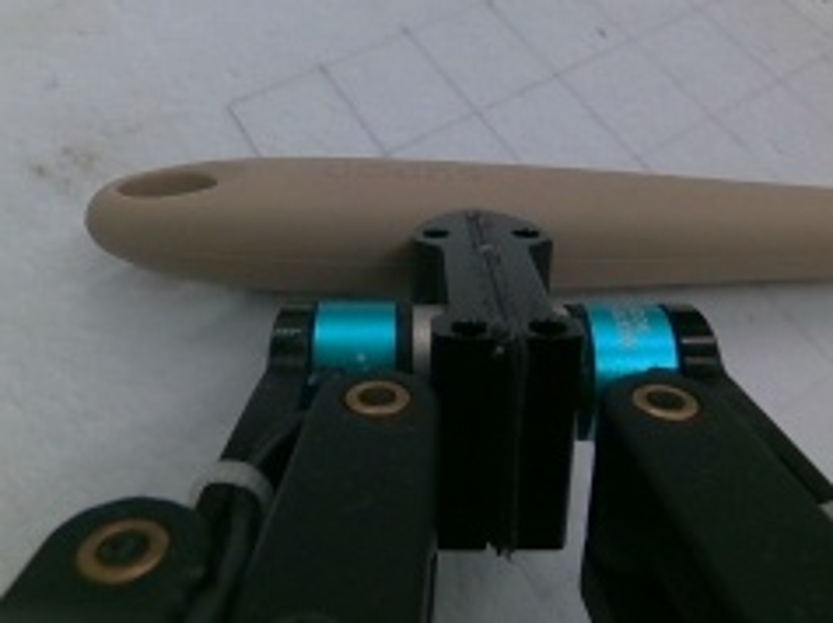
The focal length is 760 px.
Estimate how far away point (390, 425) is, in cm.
6.5
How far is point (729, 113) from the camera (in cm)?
14.5
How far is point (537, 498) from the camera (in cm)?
7.7
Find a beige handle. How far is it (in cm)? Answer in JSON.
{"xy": [271, 225], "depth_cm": 9.6}
